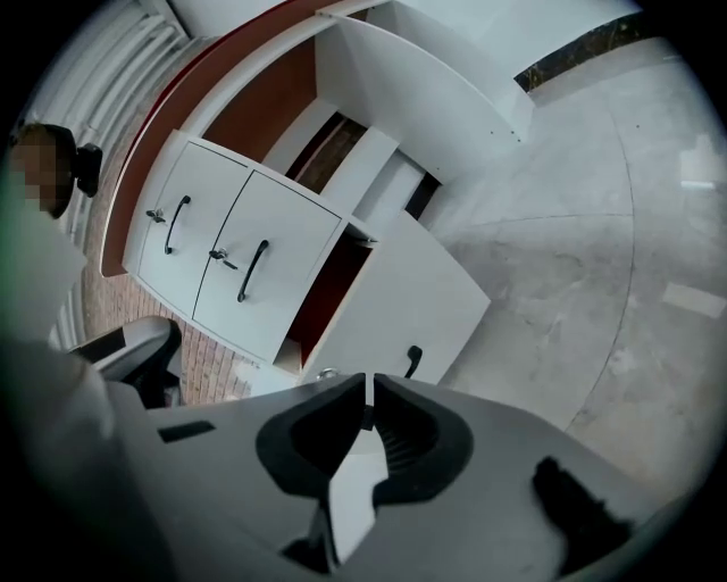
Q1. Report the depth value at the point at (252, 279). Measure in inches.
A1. 10.2

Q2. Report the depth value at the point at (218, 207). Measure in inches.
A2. 8.7

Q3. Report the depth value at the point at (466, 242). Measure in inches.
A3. 15.6

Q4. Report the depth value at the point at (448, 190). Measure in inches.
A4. 25.9

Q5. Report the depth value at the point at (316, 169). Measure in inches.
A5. 28.3

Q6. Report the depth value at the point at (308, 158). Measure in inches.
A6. 26.7

